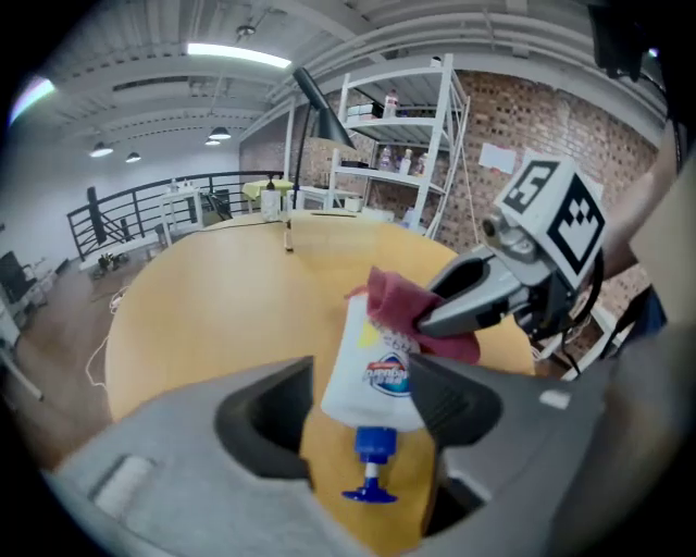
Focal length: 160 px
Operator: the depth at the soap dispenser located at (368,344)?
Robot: About 14.2 centimeters
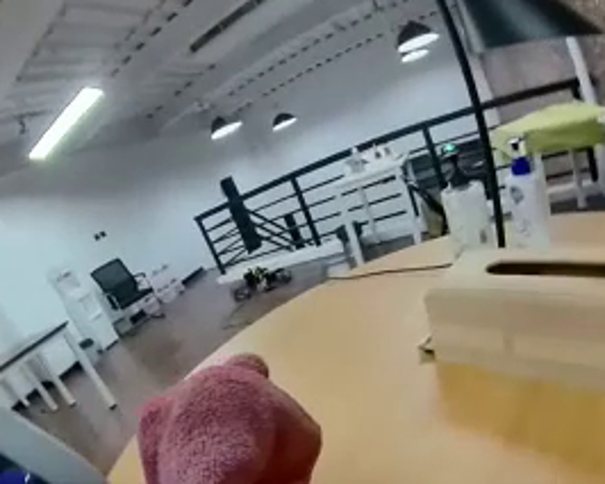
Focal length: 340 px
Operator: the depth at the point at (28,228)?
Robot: About 333.2 centimeters
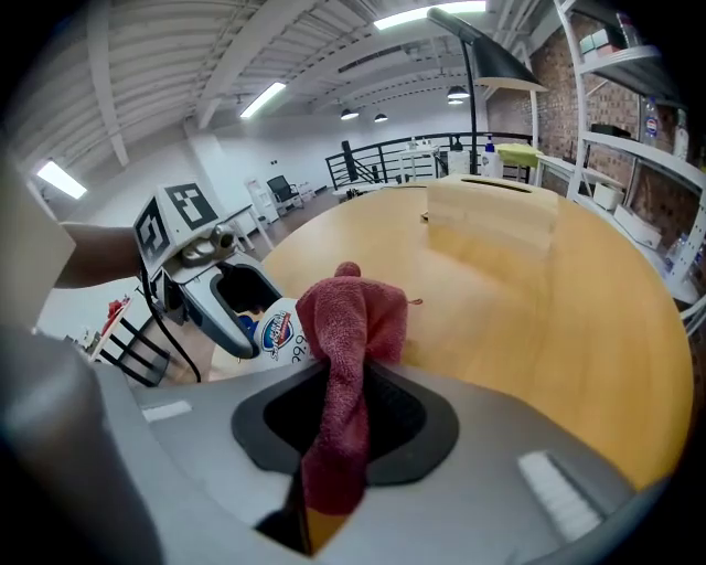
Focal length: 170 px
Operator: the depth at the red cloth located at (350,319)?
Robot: About 10.3 centimeters
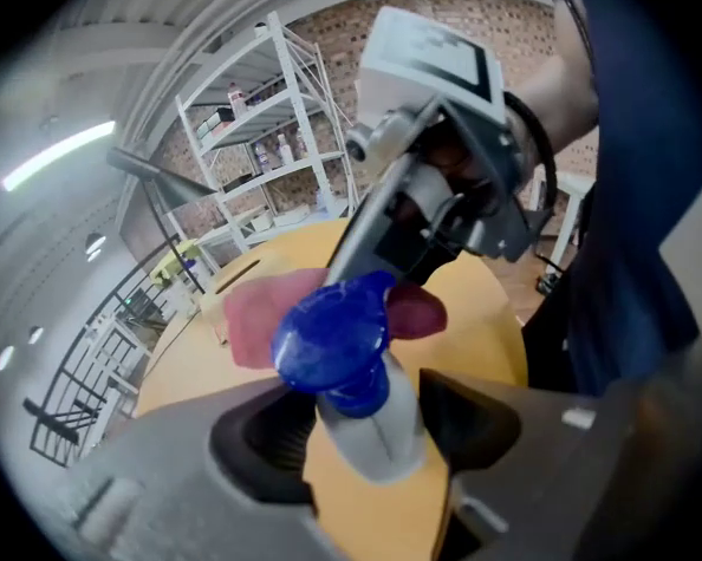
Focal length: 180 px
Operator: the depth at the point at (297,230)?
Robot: About 75.8 centimeters
